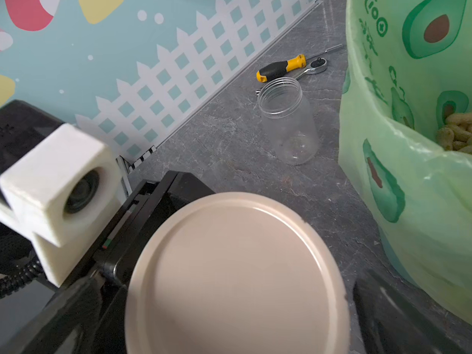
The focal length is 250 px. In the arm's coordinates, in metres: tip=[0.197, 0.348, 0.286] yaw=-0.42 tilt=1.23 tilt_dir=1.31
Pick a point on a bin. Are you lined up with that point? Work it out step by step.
Bin: at (469, 236)
Where the gripper would land if lowered vertically: (225, 299)
Gap right in the image ≈ 0.103 m
Gap up in the image ≈ 0.027 m
Image right, in the arm's axes = (cos(yaw), sin(yaw)) = (cos(-0.42), sin(-0.42)) = (0.913, -0.408)
Image up, in the arm's axes = (-sin(yaw), cos(yaw)) = (0.408, 0.913)
Move = gap right · image right + gap up · image up = 0.103 · (0.913, -0.408) + 0.027 · (0.408, 0.913) = (0.105, -0.017) m
New position = tip + move = (0.197, 0.348) + (0.105, -0.017) = (0.302, 0.331) m
Distance to move = √(0.105² + (-0.017)²) = 0.106 m
Lined up (within 0.02 m)? 0.106 ≥ 0.02, so no
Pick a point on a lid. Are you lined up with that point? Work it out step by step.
Lid: at (237, 287)
Where the gripper would land if lowered vertically: (225, 299)
Gap right in the image ≈ 0.005 m
Gap up in the image ≈ 0.003 m
Image right, in the arm's axes = (cos(yaw), sin(yaw)) = (cos(-0.42), sin(-0.42)) = (0.913, -0.408)
Image up, in the arm's axes = (-sin(yaw), cos(yaw)) = (0.408, 0.913)
Move = gap right · image right + gap up · image up = 0.005 · (0.913, -0.408) + 0.003 · (0.408, 0.913) = (0.006, 0.001) m
New position = tip + move = (0.197, 0.348) + (0.006, 0.001) = (0.203, 0.349) m
Distance to move = √(0.006² + 0.001²) = 0.006 m
Lined up (within 0.02 m)? 0.006 < 0.02, so yes
